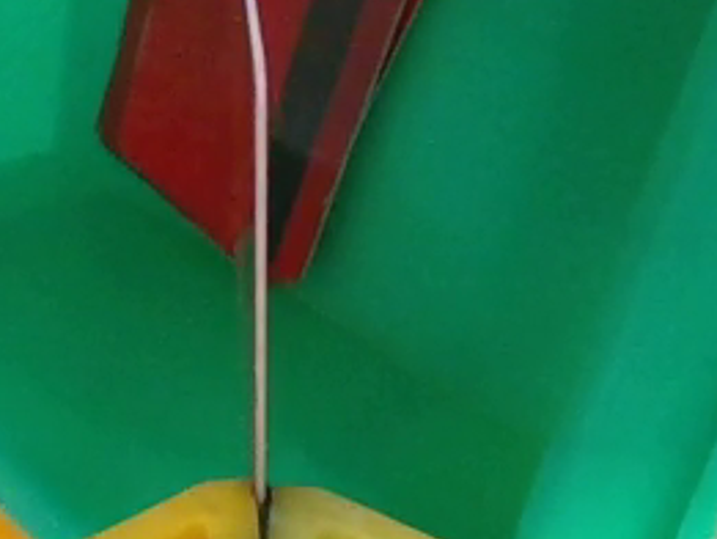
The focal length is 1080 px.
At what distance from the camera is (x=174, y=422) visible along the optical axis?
18.3 cm

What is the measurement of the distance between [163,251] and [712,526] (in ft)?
0.382

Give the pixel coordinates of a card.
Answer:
(254, 221)

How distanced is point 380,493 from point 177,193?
78 mm

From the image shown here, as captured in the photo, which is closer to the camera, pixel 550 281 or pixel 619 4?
pixel 619 4

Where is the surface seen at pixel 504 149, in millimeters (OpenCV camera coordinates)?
(25, -21, 187)

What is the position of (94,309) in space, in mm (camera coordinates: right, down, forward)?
(-50, 7, 204)

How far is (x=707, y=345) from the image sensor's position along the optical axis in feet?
0.461

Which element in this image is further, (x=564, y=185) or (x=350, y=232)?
(x=350, y=232)

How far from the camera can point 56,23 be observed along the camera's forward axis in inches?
8.92

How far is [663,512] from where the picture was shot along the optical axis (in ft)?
0.506

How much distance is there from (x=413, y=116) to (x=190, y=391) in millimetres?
63

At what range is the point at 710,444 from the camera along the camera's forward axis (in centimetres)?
14.8

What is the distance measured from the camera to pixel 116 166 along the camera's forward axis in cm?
24.0

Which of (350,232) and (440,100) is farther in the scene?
(350,232)

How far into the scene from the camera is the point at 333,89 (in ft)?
0.638

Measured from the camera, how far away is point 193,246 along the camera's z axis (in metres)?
0.228
